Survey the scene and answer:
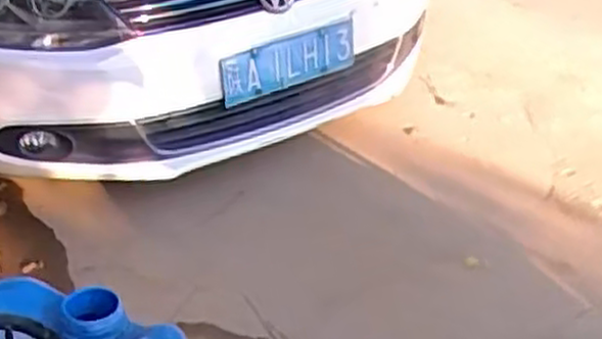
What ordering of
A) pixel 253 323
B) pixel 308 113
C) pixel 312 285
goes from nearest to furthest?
pixel 253 323
pixel 312 285
pixel 308 113

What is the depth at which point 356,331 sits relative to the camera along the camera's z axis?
6.676 ft

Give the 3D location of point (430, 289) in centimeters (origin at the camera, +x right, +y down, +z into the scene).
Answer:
(31.8, 30.1, 209.5)

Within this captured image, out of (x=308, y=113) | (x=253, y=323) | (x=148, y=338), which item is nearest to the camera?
(x=148, y=338)

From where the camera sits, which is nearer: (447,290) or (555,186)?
(447,290)

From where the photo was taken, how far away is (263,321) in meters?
1.933

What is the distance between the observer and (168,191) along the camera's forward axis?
2.429 meters

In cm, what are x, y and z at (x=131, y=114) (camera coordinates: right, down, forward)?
(-44.3, -14.4, 210.0)

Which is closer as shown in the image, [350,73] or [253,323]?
[253,323]

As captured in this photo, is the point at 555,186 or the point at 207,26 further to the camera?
the point at 555,186

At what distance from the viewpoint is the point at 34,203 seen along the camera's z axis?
2519 mm

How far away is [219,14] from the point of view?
2203 millimetres

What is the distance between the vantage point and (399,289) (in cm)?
211.3

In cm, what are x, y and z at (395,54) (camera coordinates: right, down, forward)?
(28.8, -36.1, 267.0)

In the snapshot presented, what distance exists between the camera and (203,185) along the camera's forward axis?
94.20 inches

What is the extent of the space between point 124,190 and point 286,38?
0.684 m

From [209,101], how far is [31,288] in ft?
4.918

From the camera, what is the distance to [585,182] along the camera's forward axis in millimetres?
2714

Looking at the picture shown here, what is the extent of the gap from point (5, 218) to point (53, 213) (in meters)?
0.158

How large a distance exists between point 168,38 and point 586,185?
145.1 centimetres

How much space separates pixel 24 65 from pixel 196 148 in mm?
527

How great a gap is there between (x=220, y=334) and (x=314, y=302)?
0.283m

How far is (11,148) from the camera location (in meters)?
2.078
